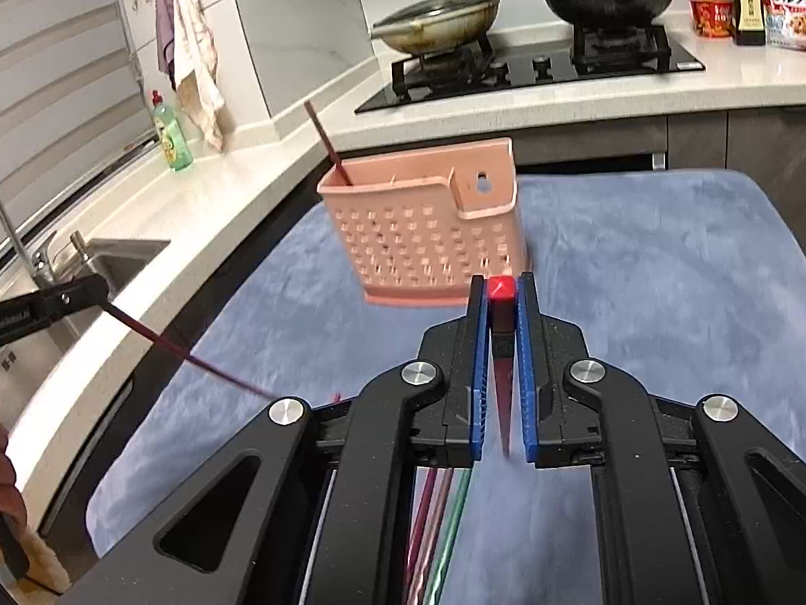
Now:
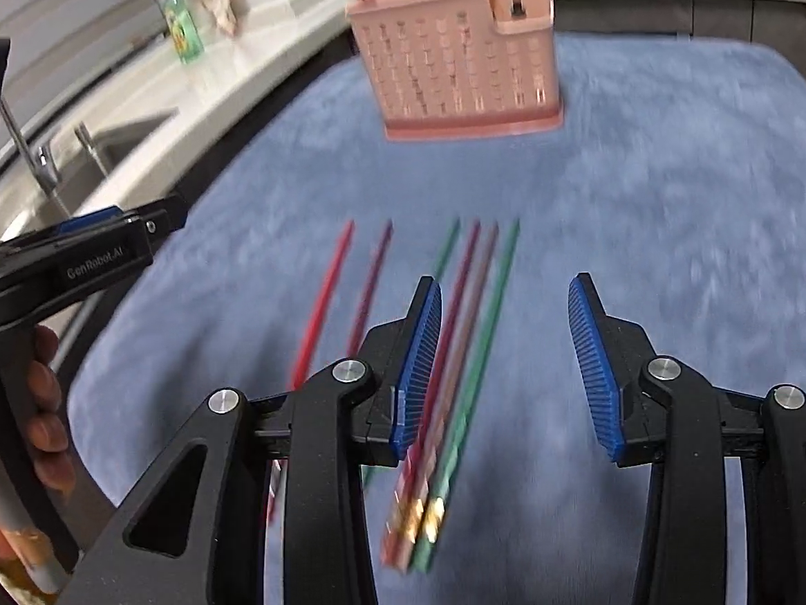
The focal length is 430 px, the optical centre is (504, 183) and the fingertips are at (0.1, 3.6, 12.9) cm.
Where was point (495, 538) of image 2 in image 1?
out of view
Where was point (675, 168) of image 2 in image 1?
[634, 339]
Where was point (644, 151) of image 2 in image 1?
[606, 320]
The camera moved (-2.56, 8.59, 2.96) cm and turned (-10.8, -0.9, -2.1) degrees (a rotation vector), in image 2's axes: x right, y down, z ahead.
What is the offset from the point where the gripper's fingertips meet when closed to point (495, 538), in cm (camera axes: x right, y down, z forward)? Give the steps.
Match in image 1: out of view, so can't triangulate
Depth ~ 15.2 cm
Right of the camera ~ -0.4 cm
Down from the camera ~ 16.9 cm
Offset = (right, down, depth) - fingertips = (-0.4, 16.9, 15.2) - (0.1, 3.6, 12.9) = (-0.5, 13.3, 2.3) cm
Between the fingers? no
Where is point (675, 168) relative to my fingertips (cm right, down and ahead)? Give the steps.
Match in image 1: (634, 339)
Lens distortion: too large to triangulate
Depth ~ 33.5 cm
Right of the camera ~ 14.1 cm
Down from the camera ~ -1.2 cm
Offset = (right, down, depth) - fingertips = (14.1, -1.2, 33.5) - (0.1, 3.6, 12.9) = (14.0, -4.8, 20.6) cm
Between the fingers? no
